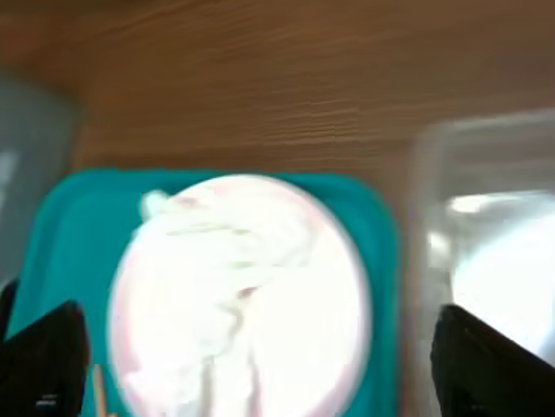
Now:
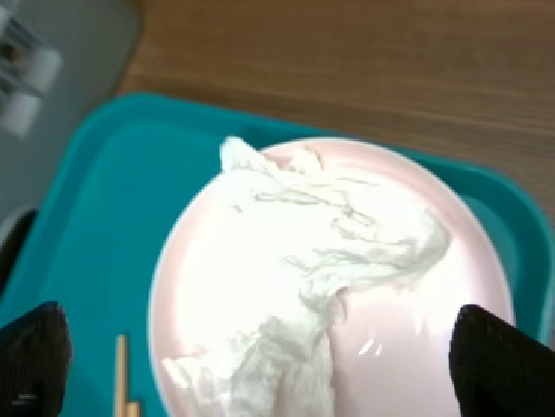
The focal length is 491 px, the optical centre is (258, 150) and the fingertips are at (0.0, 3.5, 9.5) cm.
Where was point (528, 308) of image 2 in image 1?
[382, 278]
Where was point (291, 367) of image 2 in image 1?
[214, 361]
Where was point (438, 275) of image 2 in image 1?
[309, 265]
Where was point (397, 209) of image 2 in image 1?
[276, 221]
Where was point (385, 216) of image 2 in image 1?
[267, 229]
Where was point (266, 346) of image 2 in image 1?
[197, 348]
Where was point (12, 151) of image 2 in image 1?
out of view
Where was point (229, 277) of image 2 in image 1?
[165, 300]
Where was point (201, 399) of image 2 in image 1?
[157, 400]
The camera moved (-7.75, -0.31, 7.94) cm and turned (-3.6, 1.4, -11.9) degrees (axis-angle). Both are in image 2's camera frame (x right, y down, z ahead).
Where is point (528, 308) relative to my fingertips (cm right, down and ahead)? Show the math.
In image 1: (382, 278)
Lens distortion: small
With the camera's turn undone = (382, 278) rotated by (3.6, -1.4, 11.9) degrees = (342, 266)
Disparity in x = 342 - 528 = -186 px
Pixels from centre = 342 - 258 = 84 px
Depth = (focal length * move right - pixels from centre * move ahead) / disparity = (491 * (-7.75) - 84 * 7.94) / (-186) = (-3805.25 - 666.96) / (-186) = -4472.21 / (-186) = 24.0 cm
Right of the camera ~ 13.3 cm
Down from the camera ~ 7.8 cm
From the fingertips = (right, down, depth) - fingertips = (13.3, 7.8, 24.0) - (0.0, 3.5, 9.5) = (13.3, 4.3, 14.5) cm
Between the fingers? no
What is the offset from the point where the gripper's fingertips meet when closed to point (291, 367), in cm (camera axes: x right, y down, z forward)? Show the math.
In image 1: (214, 361)
Lens distortion: small
With the camera's turn undone = (214, 361) rotated by (3.6, -1.4, 11.9) degrees = (165, 312)
Disparity in x = 165 - 291 = -126 px
Pixels from centre = 165 - 258 = -93 px
Depth = (focal length * move right - pixels from centre * move ahead) / disparity = (491 * (-7.75) - (-93) * 7.94) / (-126) = (-3805.25 - (-738.42)) / (-126) = -3066.83 / (-126) = 24.3 cm
Right of the camera = (x - centre x) * depth / focal length = (291 - 258) * 24.3 / 491 = 1.6 cm
Down from the camera = (y - centre y) * depth / focal length = (367 - 150) * 24.3 / 491 = 10.7 cm
From the fingertips = (right, down, depth) - fingertips = (1.6, 10.7, 24.3) - (0.0, 3.5, 9.5) = (1.6, 7.2, 14.8) cm
Between the fingers? no
